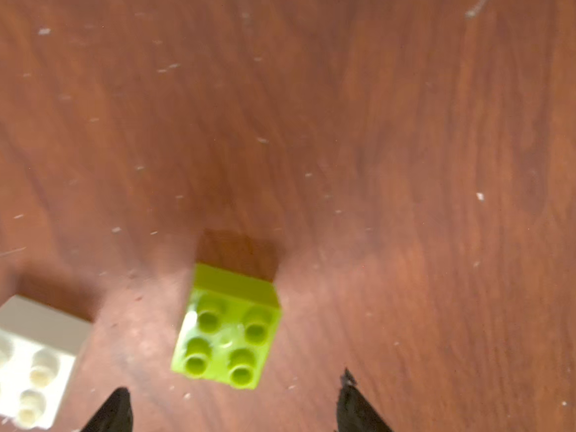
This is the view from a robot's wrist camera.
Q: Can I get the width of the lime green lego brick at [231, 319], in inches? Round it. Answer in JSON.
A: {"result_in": 1}
